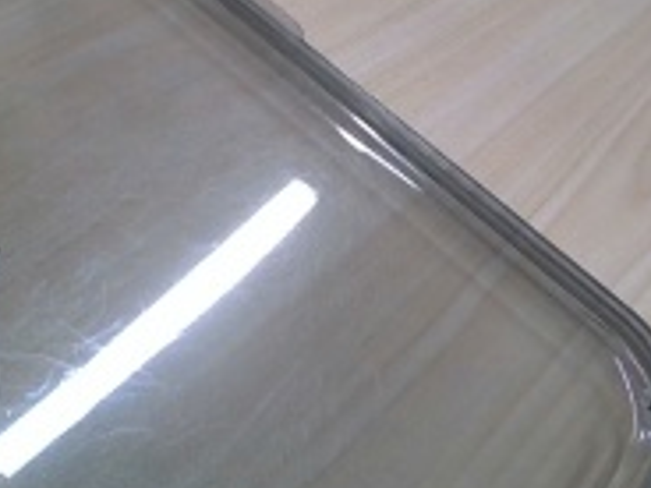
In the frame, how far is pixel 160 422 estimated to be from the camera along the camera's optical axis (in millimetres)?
134

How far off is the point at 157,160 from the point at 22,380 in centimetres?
5.7

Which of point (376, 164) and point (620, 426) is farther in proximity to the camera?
point (376, 164)

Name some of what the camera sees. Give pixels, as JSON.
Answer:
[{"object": "clear lid", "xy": [493, 224]}]

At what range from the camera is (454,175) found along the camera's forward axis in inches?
7.37

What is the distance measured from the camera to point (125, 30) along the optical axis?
18.4 centimetres

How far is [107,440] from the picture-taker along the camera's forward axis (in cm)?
13.0

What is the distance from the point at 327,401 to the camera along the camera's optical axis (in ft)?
0.478

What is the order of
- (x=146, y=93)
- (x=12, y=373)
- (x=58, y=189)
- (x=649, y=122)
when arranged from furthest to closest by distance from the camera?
1. (x=649, y=122)
2. (x=146, y=93)
3. (x=58, y=189)
4. (x=12, y=373)

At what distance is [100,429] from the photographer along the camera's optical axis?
13.0 cm

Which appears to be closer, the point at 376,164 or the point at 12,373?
the point at 12,373

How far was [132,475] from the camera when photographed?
0.128m

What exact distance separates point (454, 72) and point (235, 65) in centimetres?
6.2

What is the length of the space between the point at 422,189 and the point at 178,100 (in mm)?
61

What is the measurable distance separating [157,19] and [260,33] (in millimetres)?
27

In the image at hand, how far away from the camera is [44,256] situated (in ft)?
0.475

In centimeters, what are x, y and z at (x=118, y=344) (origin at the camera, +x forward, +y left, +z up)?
(14.0, 3.9, -1.9)

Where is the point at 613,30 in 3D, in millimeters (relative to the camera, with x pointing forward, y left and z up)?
(243, -88, 66)
